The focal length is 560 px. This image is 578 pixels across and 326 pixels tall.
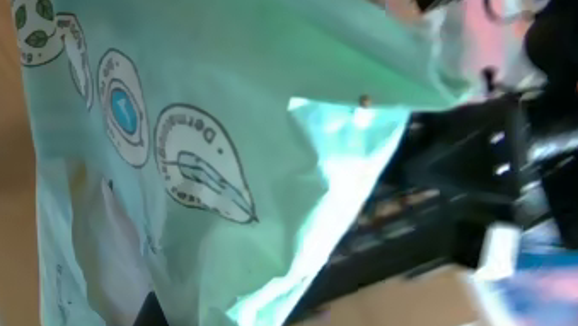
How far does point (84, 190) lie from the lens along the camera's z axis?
0.310 feet

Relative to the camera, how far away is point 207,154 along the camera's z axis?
0.207 ft

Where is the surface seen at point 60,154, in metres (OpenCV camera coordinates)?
(-0.041, -0.001, 0.095)

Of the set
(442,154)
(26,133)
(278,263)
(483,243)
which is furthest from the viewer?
(26,133)

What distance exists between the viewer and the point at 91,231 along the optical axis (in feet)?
0.311

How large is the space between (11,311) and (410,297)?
67.9 cm

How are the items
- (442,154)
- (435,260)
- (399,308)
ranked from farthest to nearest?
(399,308), (435,260), (442,154)

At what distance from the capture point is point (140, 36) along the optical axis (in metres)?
0.070

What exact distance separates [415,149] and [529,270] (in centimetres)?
79.5

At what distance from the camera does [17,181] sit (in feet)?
2.574

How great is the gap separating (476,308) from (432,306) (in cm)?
8.2

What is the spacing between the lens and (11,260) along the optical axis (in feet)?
2.885

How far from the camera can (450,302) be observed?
104.2cm

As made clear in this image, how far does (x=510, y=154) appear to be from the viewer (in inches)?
15.39

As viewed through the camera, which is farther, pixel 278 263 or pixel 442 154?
pixel 442 154

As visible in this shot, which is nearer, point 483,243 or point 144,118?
point 144,118

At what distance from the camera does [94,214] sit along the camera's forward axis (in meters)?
0.094

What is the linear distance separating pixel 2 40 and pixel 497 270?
1.292 feet

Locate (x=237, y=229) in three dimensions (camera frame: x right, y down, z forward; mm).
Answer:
(-6, 7, 61)

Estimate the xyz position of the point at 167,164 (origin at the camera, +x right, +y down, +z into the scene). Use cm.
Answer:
(-1.5, 0.0, 6.7)

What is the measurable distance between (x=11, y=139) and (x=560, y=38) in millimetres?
529
